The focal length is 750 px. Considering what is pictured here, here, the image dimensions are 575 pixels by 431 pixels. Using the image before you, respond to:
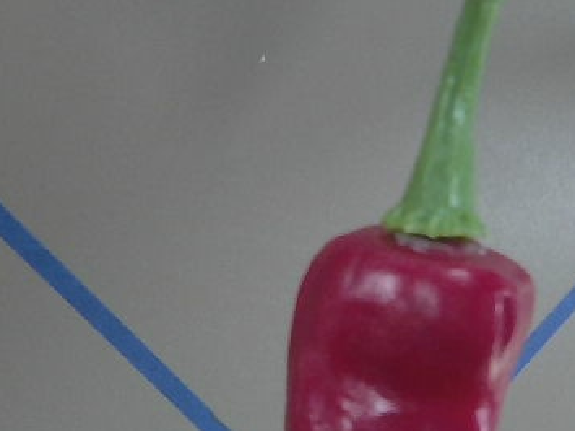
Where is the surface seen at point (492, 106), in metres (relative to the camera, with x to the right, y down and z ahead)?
(0.101, -0.054, 0.370)

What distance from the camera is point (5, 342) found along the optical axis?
326mm

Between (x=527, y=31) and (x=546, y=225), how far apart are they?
0.319 ft

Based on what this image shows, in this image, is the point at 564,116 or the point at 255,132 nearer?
the point at 255,132

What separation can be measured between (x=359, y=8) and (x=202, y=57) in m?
0.08

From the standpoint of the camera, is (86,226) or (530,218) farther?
(530,218)

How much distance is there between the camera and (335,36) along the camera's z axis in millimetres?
350

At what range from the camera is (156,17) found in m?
0.33

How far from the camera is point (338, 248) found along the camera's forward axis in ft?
0.45

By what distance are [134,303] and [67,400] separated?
0.169 ft

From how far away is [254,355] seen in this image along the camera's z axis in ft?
1.15

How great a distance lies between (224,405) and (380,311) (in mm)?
239

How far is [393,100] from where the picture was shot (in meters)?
0.36

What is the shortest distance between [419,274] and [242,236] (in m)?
0.22

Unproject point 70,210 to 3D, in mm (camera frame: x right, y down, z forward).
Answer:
(-93, -2, 328)

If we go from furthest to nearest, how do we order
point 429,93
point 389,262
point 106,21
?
point 429,93, point 106,21, point 389,262

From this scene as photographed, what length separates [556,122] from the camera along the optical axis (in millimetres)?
379

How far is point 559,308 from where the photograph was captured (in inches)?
15.19

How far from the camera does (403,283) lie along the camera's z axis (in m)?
0.13

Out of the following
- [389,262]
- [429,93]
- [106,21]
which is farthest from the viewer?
[429,93]

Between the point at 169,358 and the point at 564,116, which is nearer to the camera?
the point at 169,358

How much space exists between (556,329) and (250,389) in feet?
0.53

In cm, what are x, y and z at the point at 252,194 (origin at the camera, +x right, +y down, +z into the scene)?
(-1.6, -1.0, 34.5)
